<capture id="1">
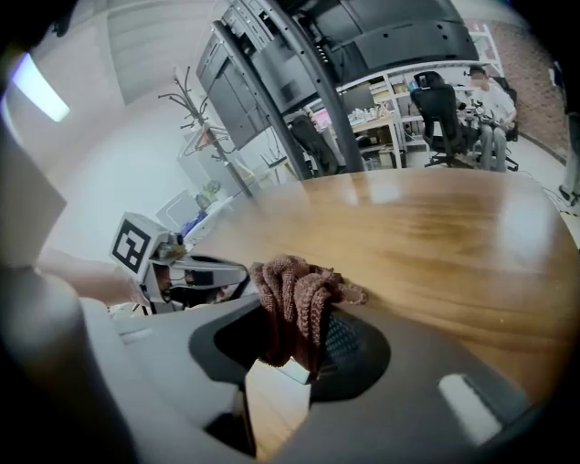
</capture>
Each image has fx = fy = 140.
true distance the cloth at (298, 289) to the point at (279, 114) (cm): 51.8
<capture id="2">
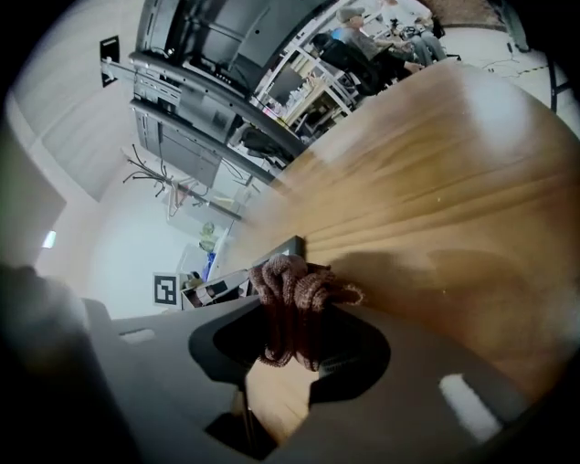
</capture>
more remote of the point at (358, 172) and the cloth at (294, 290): point at (358, 172)
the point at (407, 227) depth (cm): 9.4
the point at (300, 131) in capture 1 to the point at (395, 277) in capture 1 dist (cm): 137.4
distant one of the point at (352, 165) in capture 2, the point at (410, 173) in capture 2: point at (352, 165) in capture 2
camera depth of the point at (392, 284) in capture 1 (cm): 11.7
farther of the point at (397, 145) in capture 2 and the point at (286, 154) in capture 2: point at (286, 154) in capture 2
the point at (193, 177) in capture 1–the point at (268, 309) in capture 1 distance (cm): 196.1
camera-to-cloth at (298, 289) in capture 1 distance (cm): 9.2
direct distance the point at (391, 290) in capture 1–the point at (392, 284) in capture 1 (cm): 0.7
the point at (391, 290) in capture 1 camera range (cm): 11.3
